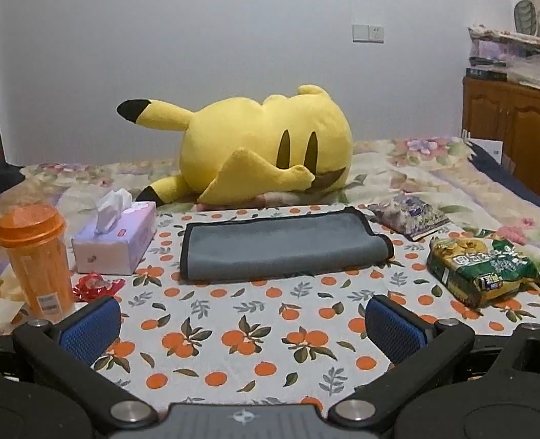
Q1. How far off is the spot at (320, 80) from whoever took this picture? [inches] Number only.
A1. 70.4

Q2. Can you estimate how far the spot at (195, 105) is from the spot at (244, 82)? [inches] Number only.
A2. 10.3

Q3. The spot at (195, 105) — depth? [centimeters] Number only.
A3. 176.2

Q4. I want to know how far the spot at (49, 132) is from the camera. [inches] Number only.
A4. 67.1

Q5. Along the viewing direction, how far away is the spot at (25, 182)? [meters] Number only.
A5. 0.845

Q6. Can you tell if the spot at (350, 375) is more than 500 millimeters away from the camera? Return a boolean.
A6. False

